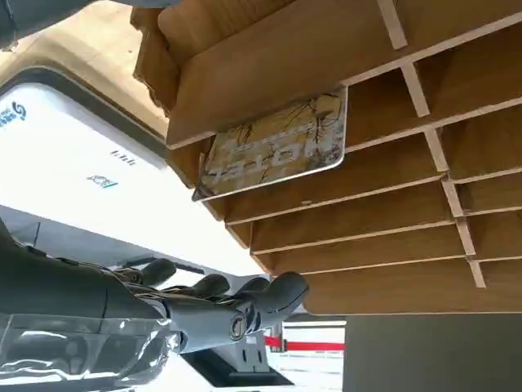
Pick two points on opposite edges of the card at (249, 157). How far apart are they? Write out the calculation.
Actual span ~ 5.4 cm
Opposite edges: (198, 176), (345, 124)
Span in the image = sqrt((345 - 198)**2 + (176 - 124)**2) = 156 px
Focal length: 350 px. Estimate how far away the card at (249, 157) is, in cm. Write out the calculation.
Distance from the camera = focal length * actual span / span in the image = 350 * 5.4 / 156 = 12.1 cm
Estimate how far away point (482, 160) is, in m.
0.125
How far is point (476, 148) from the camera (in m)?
0.128
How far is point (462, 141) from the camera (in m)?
0.132
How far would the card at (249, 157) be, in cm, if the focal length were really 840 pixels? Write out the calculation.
Distance from the camera = focal length * actual span / span in the image = 840 * 5.4 / 156 = 29.1 cm
